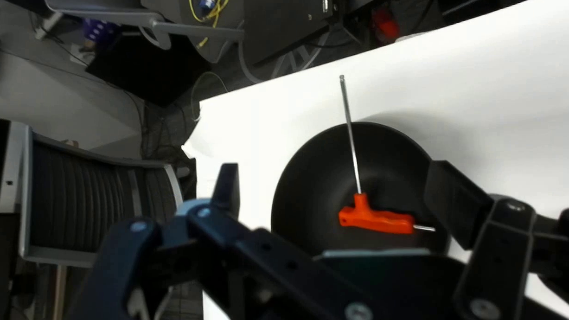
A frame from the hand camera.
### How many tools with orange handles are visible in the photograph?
One tool

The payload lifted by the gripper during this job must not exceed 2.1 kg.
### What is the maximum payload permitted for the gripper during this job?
The maximum permitted payload is 2.1 kg.

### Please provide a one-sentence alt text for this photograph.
A hex key with an orange handle rests in a black bowl on a white surface, with dark gripper parts in the foreground.

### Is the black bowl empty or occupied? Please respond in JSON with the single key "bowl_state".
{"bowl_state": "occupied"}

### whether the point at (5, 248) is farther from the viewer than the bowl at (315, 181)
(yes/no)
yes

